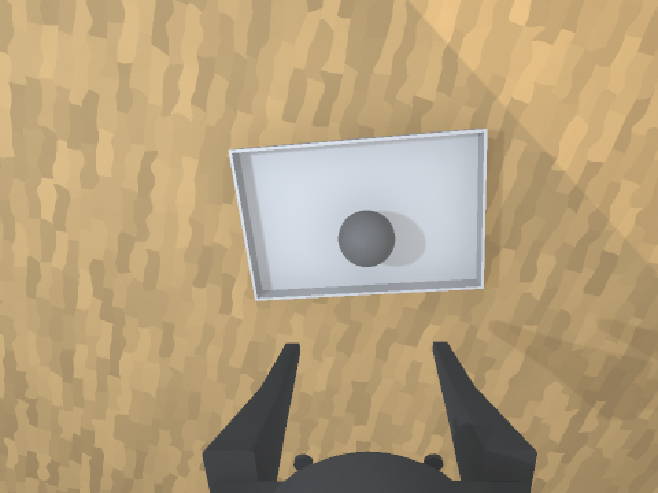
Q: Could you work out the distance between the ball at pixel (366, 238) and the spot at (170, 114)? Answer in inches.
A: 7.0
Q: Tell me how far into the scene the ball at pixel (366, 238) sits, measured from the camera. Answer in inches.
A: 10.5
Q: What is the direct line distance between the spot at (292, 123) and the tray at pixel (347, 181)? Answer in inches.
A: 2.3
